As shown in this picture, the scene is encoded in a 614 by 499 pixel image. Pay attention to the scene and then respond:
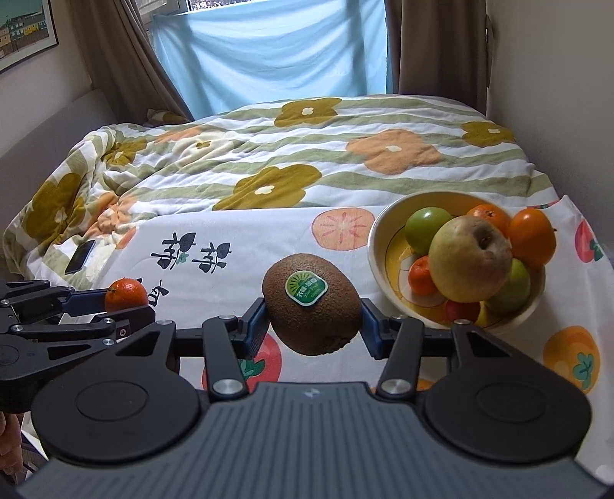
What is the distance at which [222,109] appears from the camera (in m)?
1.551

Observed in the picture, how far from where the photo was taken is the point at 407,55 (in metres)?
1.135

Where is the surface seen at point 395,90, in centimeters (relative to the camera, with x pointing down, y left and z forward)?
(-78.5, -45.8, 135.1)

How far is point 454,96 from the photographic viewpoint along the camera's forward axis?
4.038ft

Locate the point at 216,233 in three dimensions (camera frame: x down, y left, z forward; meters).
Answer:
(-0.003, 0.132, 0.389)

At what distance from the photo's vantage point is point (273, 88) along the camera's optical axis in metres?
1.458

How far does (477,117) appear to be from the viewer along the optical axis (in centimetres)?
97.7

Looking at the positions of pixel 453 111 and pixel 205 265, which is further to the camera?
pixel 453 111

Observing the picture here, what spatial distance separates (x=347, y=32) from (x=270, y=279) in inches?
61.53

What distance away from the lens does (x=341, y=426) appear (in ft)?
0.149

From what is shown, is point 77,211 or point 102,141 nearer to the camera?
point 77,211

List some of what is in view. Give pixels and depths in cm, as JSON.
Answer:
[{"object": "kiwi", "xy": [312, 303], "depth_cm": 12.0}, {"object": "bowl", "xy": [378, 245], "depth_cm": 29.7}, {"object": "yellow apple", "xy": [470, 259], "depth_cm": 18.6}]

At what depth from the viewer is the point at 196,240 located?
38.2cm

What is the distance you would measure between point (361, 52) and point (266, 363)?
1.565 meters

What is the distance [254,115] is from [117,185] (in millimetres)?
668

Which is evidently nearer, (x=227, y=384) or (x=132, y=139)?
(x=227, y=384)

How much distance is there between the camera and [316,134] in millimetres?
971

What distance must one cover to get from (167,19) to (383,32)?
1.219m
